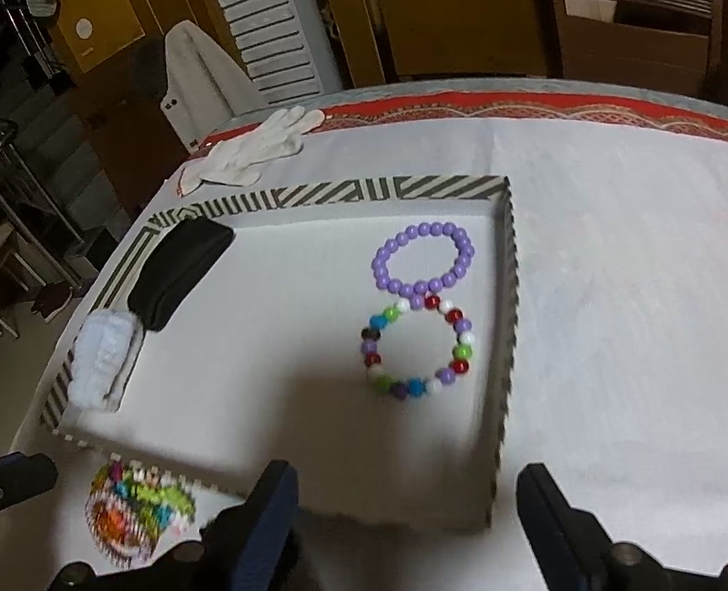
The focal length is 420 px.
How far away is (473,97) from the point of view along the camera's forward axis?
443mm

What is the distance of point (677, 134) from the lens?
332 mm

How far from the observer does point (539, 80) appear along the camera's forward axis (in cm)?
45.4

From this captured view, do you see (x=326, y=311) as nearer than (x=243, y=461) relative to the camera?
No

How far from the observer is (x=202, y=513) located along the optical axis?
0.679 feet

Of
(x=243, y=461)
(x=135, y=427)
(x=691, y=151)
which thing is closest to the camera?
(x=243, y=461)

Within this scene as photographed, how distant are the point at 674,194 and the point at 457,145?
205mm

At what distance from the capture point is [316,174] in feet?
1.319

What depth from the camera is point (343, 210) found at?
0.329m

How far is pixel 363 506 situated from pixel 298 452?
4.9 centimetres

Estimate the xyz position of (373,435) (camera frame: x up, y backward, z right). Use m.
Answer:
(-0.074, -0.213, 0.004)

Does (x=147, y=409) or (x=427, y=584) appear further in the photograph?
(x=147, y=409)

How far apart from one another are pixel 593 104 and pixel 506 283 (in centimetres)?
31.2

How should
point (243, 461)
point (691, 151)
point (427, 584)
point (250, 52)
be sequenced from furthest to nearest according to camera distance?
point (250, 52), point (691, 151), point (243, 461), point (427, 584)

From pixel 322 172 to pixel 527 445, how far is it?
314mm

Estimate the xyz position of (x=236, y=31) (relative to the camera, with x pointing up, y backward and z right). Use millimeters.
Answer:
(702, -908, -343)

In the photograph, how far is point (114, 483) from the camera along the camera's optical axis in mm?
223

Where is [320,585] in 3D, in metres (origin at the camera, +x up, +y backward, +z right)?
(-0.139, -0.168, -0.025)

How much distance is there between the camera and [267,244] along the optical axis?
0.343 metres

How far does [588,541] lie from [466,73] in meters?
0.965

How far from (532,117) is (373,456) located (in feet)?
1.220

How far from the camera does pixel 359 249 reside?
30.8 centimetres

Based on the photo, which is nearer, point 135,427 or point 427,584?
point 427,584
